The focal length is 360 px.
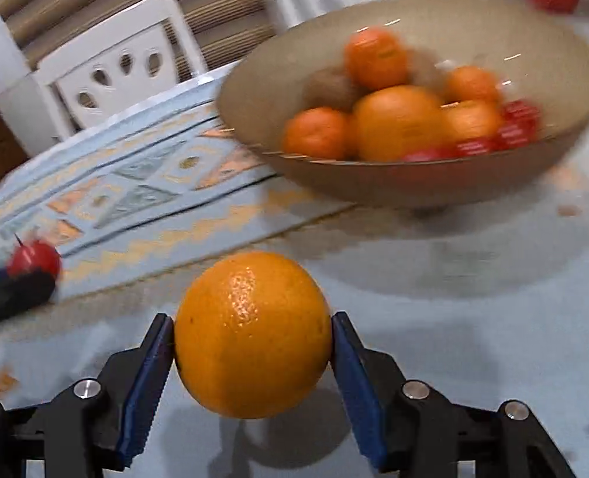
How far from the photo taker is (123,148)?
378 mm

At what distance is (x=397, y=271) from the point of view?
0.18 m

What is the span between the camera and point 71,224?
307mm

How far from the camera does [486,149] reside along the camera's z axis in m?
0.18

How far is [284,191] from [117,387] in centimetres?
18.9

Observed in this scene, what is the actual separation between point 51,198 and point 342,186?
0.37m

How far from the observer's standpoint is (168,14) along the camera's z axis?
609 mm

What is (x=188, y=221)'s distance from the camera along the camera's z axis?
0.26m

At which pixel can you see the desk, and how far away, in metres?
(510, 278), 0.152 metres

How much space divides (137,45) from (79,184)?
45.3 cm

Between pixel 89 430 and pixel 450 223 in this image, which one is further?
pixel 450 223

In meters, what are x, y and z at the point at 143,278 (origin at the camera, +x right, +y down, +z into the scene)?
(-0.100, 0.027, 0.226)

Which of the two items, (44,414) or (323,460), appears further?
(323,460)

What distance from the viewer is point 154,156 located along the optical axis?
13.46 inches

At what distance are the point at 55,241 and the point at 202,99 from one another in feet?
0.85

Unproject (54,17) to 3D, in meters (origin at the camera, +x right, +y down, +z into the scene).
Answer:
(-1.174, -1.138, 1.266)

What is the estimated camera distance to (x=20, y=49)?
4.298 feet

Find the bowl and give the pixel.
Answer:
(557, 50)
